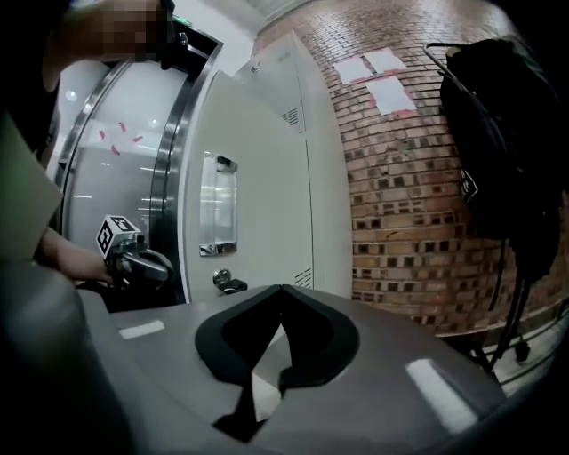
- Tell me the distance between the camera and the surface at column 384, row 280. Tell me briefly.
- 63.8 cm from the camera.
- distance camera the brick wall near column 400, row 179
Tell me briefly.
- 59.7 cm from the camera.
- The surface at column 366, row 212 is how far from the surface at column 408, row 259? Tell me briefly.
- Straight line: 35.5 cm.
